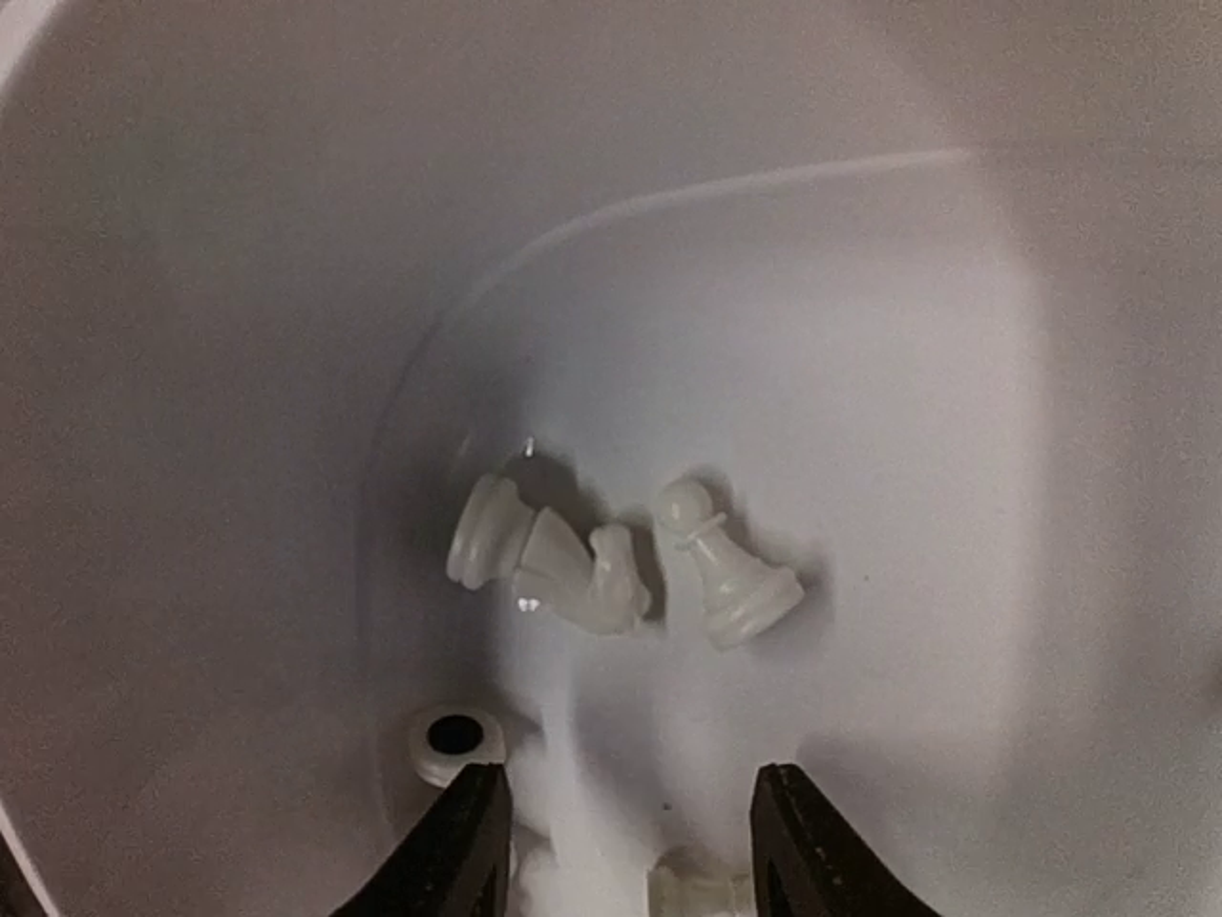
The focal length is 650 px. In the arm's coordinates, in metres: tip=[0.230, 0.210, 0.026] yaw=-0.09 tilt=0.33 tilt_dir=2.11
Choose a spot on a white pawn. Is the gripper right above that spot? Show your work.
White pawn: pixel (749, 593)
Going straight down, the gripper lands at: (647, 749)
Error right in the image: about 0.016 m
Error up in the image: about 0.032 m
Image right, in the arm's axes = (cos(yaw), sin(yaw)) = (cos(-0.09), sin(-0.09)) = (0.996, -0.090)
Image up, in the arm's axes = (-sin(yaw), cos(yaw)) = (0.090, 0.996)
Move = error right * image right + error up * image up = 0.016 * (0.996, -0.090) + 0.032 * (0.090, 0.996) = (0.019, 0.030) m
Target = tip + move = (0.230, 0.210) + (0.019, 0.030) = (0.249, 0.240) m
Distance to move = sqrt(0.019^2 + 0.030^2) = 0.036 m
Lined up (within 0.02 m)? 0.036 >= 0.02, so no
